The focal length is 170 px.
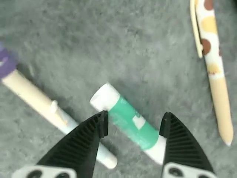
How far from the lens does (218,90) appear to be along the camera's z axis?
13.1cm

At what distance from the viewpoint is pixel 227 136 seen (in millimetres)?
149

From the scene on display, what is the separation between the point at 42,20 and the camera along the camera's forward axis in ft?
0.379

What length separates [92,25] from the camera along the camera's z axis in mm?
118

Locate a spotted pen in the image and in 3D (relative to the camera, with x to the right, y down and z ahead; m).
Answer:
(213, 71), at (0.068, -0.014, 0.125)

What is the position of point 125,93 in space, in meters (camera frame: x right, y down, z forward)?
(0.003, 0.003, 0.137)

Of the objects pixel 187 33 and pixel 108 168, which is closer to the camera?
pixel 187 33

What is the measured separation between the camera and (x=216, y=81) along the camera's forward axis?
12.8cm

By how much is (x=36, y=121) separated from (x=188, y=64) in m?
0.134

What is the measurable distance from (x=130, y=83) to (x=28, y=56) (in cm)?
7.8

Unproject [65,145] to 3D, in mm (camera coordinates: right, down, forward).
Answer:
(-31, 30, 91)

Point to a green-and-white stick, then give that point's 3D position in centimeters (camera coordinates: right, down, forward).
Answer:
(127, 123), at (0.4, 2.6, 12.7)

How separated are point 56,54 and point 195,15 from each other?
4.03 inches

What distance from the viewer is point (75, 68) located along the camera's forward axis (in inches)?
5.04

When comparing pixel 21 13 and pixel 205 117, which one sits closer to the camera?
pixel 21 13

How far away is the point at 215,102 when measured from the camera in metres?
0.138

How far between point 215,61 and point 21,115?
15.8 cm

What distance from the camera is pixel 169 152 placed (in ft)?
0.282

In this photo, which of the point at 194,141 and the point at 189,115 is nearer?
the point at 194,141

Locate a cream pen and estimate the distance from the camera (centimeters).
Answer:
(45,104), 12.6 centimeters
